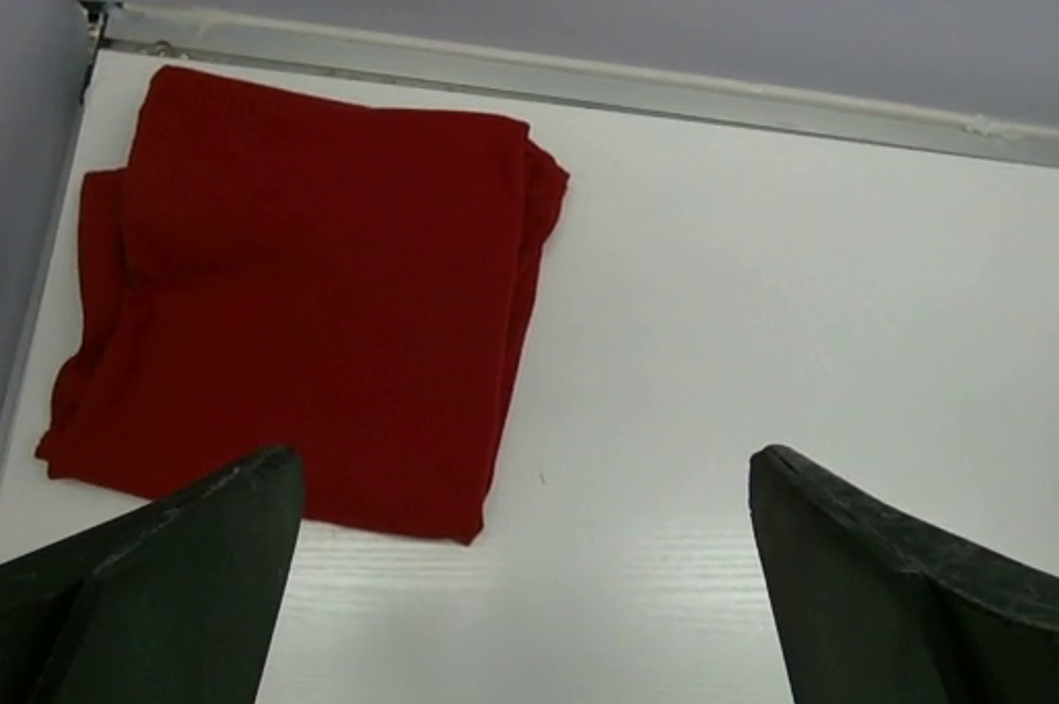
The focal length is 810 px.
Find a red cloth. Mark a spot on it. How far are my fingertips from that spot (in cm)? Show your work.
Where the fingertips would meet: pixel (526, 455), depth ≈ 14.9 cm
Red cloth: pixel (312, 268), depth ≈ 42.9 cm
Ahead = object depth − fingertip depth = 42.9 − 14.9 = 28.0 cm
Right of the fingertips ≈ -12.5 cm
Down from the fingertips ≈ -6.9 cm
Distance = √(ahead² + right² + down²) = √(28.0² + (-12.5)² + (-6.9)²) = 31.4 cm
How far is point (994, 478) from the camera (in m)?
0.498
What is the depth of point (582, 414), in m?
0.468
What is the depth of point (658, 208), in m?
0.513
